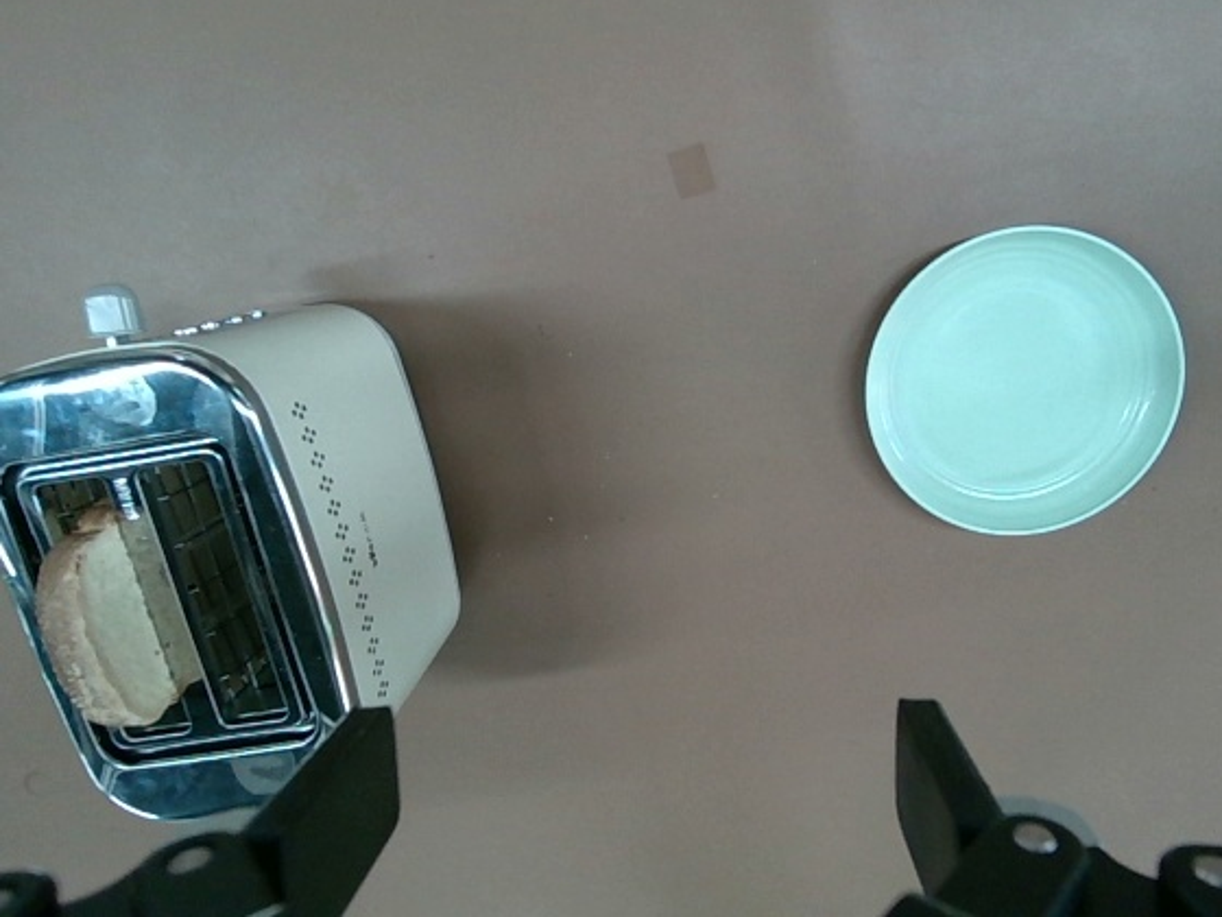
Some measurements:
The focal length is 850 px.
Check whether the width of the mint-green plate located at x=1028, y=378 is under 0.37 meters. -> Yes.
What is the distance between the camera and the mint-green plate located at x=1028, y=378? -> 54.6 centimeters.
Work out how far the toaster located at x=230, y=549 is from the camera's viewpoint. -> 41.7 centimeters.
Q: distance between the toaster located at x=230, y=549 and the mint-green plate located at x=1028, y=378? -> 47.2 centimeters.
